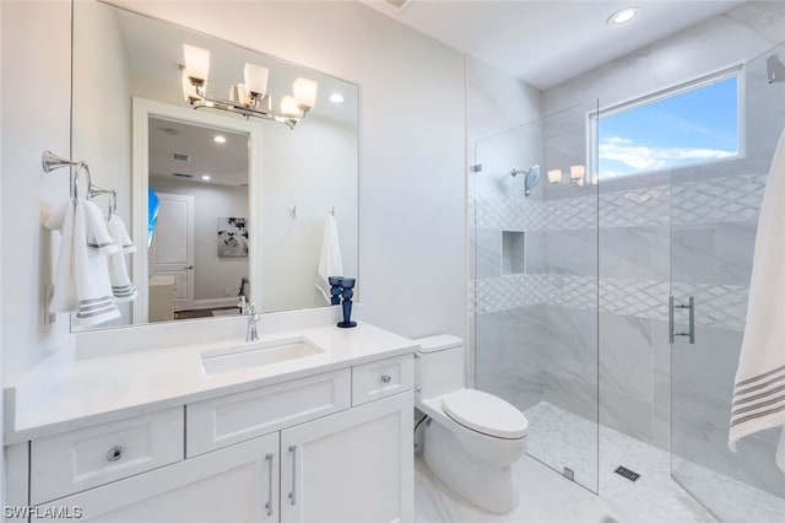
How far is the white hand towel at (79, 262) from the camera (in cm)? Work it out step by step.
Edges: (78, 198), (85, 326)
Real size ≈ 36.0 cm
Size in pixels = √((85 − 78)² + (326 − 198)²) = 128 px
Focal length ≈ 320 px
Distance = focal length × real size / size in pixels = 320 × 36.0 / 128 = 90.0 cm
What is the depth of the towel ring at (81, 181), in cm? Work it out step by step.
Edges: (81, 161), (82, 199)
Real size ≈ 12.3 cm
Size in pixels = √((82 − 81)² + (199 − 161)²) = 38 px
Distance = focal length × real size / size in pixels = 320 × 12.3 / 38 = 103.6 cm
